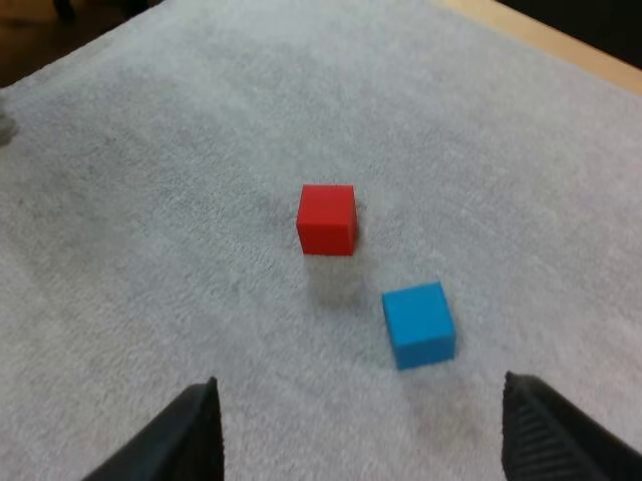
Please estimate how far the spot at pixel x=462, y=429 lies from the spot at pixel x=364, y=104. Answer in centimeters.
31.7 centimeters

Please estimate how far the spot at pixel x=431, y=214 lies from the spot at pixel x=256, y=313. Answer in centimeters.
16.1 centimeters

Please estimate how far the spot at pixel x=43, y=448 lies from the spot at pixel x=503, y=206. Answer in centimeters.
37.7 centimeters

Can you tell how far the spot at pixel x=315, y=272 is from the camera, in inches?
18.5 inches

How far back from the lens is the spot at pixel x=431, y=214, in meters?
0.492 meters

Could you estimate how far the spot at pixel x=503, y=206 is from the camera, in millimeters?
490 millimeters

